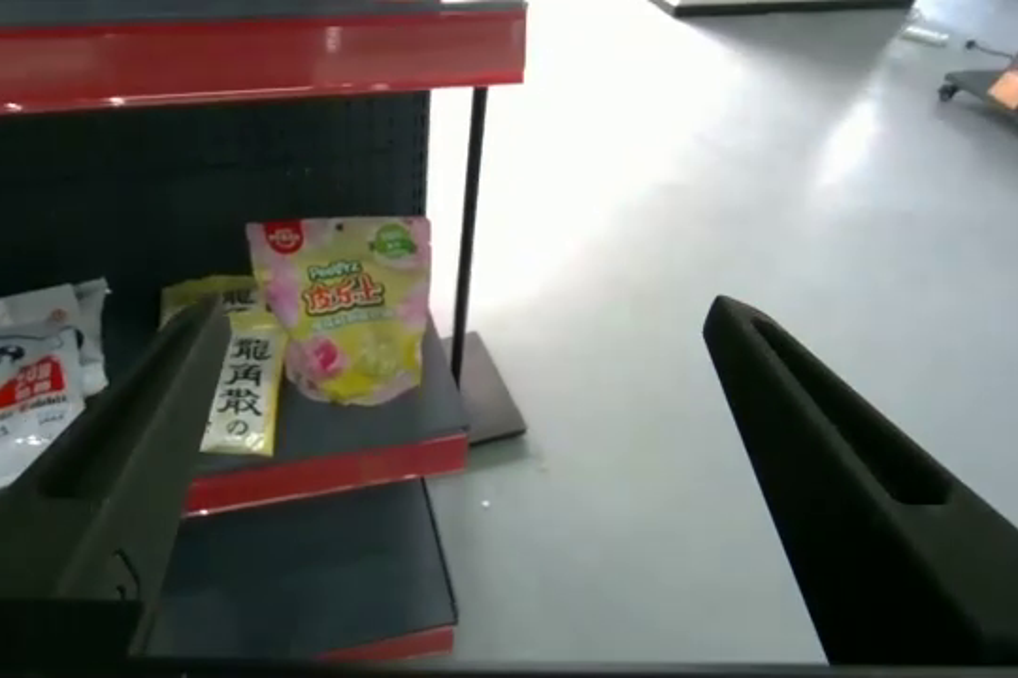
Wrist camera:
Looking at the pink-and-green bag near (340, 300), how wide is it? 15.6 centimeters
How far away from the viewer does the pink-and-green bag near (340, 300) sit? 61.1 centimeters
